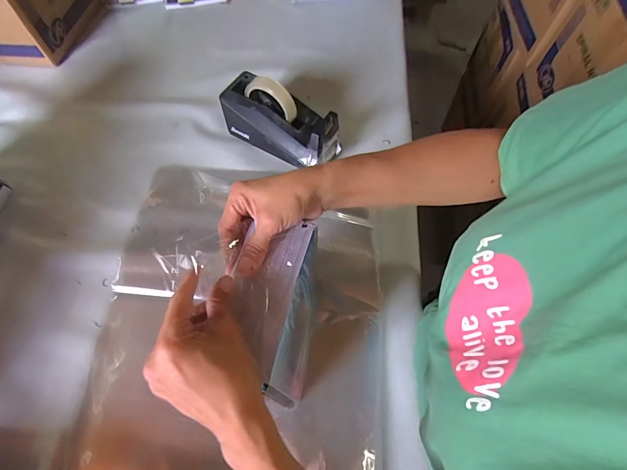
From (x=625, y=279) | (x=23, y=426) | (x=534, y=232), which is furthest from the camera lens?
(x=23, y=426)

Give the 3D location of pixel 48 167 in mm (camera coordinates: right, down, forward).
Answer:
(-501, -128, 611)

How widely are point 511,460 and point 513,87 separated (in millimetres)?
1016

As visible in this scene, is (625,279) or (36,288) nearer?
(625,279)

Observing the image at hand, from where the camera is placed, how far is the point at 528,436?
0.20m

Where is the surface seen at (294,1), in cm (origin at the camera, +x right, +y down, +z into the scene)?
(-4.9, -54.3, 81.9)

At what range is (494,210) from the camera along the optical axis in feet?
0.95

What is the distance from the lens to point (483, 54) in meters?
1.23

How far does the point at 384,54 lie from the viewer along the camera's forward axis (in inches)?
29.84

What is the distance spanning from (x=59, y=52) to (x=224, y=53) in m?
0.36

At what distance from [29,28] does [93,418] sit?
0.75m

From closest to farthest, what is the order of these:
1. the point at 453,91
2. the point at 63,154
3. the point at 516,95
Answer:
the point at 63,154, the point at 516,95, the point at 453,91

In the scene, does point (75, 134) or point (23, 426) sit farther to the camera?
point (75, 134)

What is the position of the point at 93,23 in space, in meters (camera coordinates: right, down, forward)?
(-0.518, -0.497, 0.771)

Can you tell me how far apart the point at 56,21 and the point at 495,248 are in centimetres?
93.7

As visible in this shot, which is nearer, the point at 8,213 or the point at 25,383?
the point at 25,383

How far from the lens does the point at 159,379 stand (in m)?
0.23

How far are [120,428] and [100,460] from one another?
0.126ft

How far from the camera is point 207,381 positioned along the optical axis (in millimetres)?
229

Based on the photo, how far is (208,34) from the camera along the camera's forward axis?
77.5 centimetres

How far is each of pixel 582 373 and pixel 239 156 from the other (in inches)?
21.56

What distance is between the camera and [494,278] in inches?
10.25

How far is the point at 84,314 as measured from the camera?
0.49 meters
